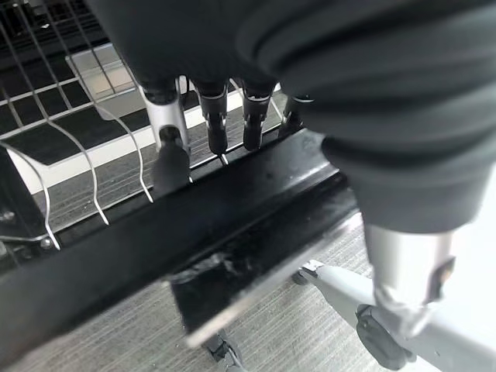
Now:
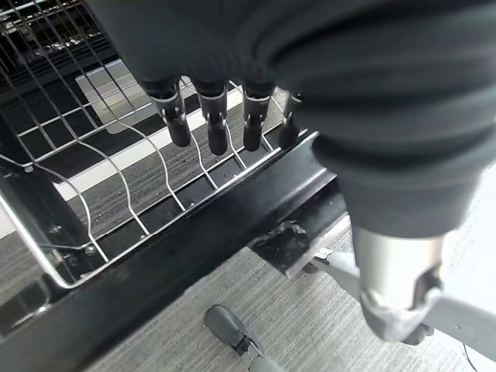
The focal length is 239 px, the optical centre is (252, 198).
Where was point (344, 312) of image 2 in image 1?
[330, 328]
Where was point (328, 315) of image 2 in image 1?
[314, 329]
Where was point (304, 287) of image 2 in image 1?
[292, 299]
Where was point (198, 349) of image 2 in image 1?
[175, 350]
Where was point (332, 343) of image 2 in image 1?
[313, 358]
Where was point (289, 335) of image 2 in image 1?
[270, 345]
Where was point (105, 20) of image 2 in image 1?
on the gripper
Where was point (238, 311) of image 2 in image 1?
hidden
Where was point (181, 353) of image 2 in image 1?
[157, 351]
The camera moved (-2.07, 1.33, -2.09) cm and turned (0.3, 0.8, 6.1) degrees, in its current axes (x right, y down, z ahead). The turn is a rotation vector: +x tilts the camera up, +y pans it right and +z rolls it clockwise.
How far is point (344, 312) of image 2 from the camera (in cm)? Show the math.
In image 1: (330, 328)
Lens distortion: small
Without the rotation = (330, 328) rotated by (-0.3, -0.8, -6.1) degrees = (340, 320)
Parallax in y = 320 - 312 = 8 px, too small to triangulate
Estimated depth ≈ 73.4 cm
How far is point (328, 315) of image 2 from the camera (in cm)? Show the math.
In image 1: (314, 329)
Lens distortion: small
Without the rotation = (314, 329) rotated by (-0.3, -0.8, -6.1) degrees = (324, 323)
Parallax in y = 323 - 315 = 8 px, too small to triangulate
Estimated depth ≈ 72.1 cm
